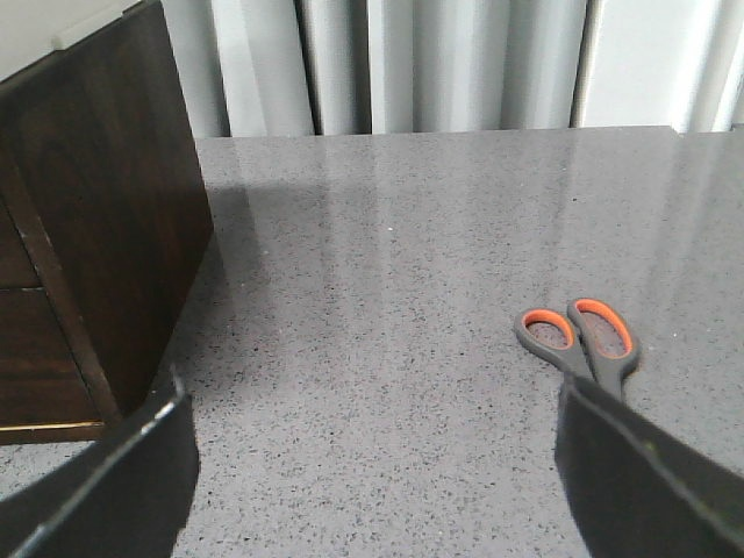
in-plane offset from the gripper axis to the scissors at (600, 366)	6 in right; 5 in down
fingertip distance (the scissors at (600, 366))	11 in
